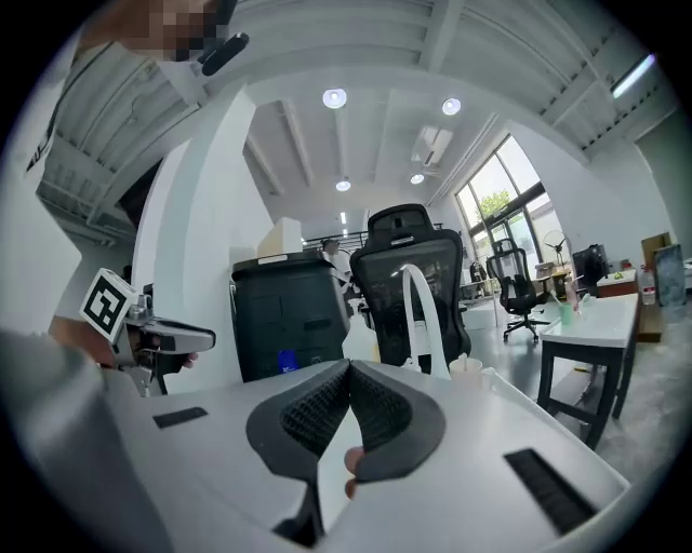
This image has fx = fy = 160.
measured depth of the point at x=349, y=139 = 458.7 centimeters.
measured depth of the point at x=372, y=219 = 75.0 centimeters.
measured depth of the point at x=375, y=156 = 535.5 centimeters.
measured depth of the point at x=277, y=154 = 482.3 centimeters.
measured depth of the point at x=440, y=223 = 633.3 centimeters.
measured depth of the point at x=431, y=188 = 601.1 centimeters.
